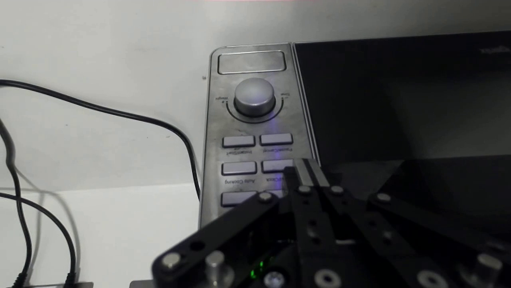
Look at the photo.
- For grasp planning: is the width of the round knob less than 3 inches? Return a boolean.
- true
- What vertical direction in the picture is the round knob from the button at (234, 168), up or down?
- up
